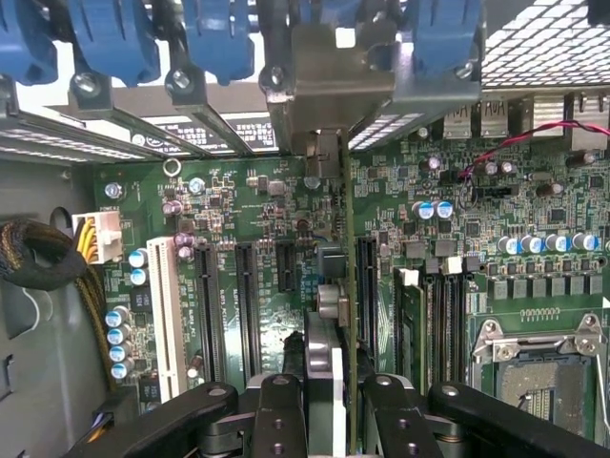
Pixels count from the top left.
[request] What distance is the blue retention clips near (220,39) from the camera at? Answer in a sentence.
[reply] The camera is separated from the blue retention clips near (220,39) by 6.8 cm.
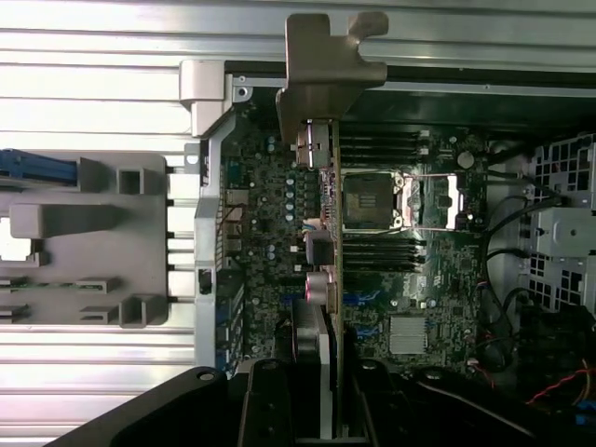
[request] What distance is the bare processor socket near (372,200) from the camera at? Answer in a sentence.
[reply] The camera is separated from the bare processor socket near (372,200) by 42.8 cm.
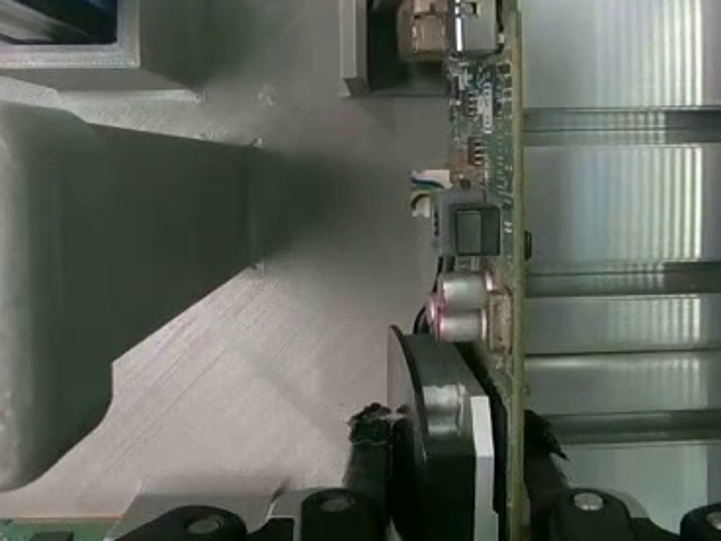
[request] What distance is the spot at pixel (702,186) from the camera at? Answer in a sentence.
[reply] The camera is separated from the spot at pixel (702,186) by 19.3 cm.
